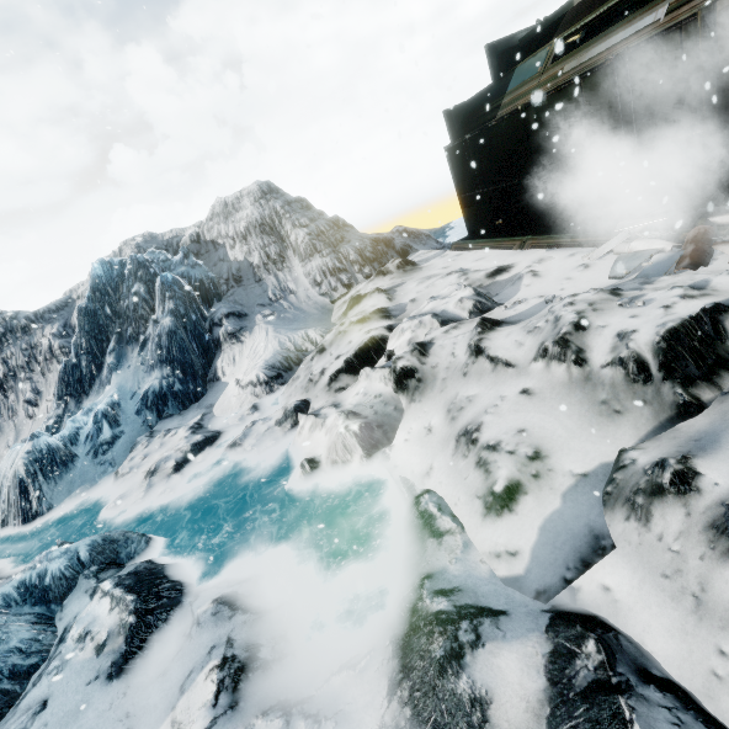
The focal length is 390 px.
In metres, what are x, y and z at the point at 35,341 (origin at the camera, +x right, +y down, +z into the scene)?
(-13.73, -0.94, 16.16)

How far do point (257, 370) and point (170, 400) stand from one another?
315 centimetres

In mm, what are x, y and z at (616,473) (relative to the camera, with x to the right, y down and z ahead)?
(2249, 977, 3552)

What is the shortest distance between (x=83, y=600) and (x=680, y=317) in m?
7.89

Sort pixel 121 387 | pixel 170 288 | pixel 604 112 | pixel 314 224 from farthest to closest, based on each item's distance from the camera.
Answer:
pixel 314 224, pixel 170 288, pixel 121 387, pixel 604 112

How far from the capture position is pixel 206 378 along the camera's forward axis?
1235 centimetres

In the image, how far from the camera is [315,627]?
3952 mm

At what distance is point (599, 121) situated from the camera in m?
7.31

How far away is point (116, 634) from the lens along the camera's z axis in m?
4.37

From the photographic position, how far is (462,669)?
278 centimetres

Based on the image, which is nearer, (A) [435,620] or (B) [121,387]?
(A) [435,620]

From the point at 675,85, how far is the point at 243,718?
31.1 feet

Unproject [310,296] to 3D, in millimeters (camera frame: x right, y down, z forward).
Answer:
(-1919, -2420, 14006)

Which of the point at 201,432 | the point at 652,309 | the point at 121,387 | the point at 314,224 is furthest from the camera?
the point at 314,224

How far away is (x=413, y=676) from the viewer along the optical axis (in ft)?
9.71

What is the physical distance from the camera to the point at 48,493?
9.05 m

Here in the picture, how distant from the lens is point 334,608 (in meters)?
4.14

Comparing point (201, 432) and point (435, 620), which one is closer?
point (435, 620)

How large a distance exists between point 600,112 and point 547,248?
8.26 feet

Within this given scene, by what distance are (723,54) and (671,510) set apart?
645 cm

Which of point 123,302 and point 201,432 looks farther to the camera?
point 123,302

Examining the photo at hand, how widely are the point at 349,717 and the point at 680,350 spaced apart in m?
4.32

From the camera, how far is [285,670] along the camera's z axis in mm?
3597
